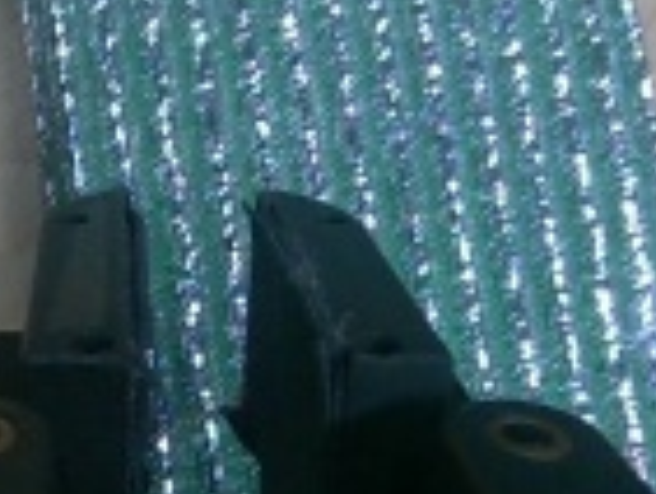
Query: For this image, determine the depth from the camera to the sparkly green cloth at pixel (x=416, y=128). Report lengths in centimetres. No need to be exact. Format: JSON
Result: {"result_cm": 13}
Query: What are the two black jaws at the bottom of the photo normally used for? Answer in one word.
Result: gripping
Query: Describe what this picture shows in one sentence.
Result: A black two-jawed gripper is open in front of a green surface with sparkly silver stripes.
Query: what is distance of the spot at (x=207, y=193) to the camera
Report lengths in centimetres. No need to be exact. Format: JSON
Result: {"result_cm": 12}
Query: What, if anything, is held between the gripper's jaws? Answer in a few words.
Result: nothing that can be seen
